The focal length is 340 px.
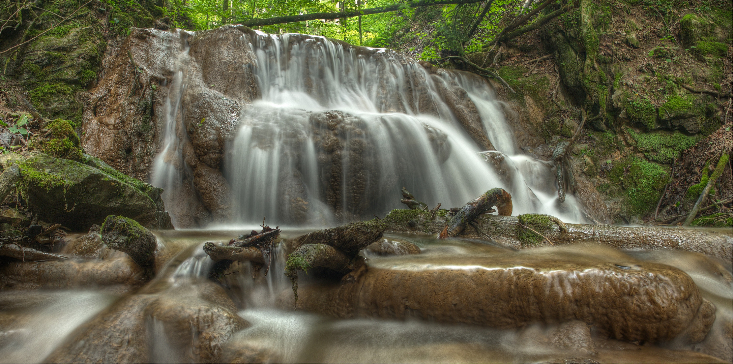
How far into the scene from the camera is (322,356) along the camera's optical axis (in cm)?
256

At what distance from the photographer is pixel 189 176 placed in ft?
21.7

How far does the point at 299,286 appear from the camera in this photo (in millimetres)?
3420

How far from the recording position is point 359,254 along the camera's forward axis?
3.53 metres

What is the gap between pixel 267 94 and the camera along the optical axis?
8.45 meters

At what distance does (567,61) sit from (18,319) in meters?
11.3

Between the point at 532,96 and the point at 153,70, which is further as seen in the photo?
the point at 532,96

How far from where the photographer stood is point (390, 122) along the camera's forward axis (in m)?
6.87

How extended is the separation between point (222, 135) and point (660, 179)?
29.3 feet

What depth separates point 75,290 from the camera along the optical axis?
3.24 metres

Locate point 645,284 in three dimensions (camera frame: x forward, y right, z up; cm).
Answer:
(221, 182, -67)

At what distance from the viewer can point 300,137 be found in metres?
6.48

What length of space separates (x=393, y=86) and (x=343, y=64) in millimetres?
1606

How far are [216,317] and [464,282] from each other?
6.66 feet

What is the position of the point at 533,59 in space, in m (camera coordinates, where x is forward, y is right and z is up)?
(10.42, 5.15, 3.78)

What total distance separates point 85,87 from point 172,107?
5.51ft

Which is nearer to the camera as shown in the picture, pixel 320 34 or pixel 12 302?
pixel 12 302

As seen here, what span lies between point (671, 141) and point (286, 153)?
811cm

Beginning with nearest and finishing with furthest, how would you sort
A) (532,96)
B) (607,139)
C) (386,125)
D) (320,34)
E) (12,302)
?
(12,302) < (386,125) < (607,139) < (532,96) < (320,34)

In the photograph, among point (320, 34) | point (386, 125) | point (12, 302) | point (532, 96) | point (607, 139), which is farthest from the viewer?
point (320, 34)

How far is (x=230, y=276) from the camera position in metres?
3.45

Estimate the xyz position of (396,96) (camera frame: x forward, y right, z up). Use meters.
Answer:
(9.49, 0.85, 2.39)

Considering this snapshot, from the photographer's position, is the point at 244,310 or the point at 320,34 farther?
the point at 320,34
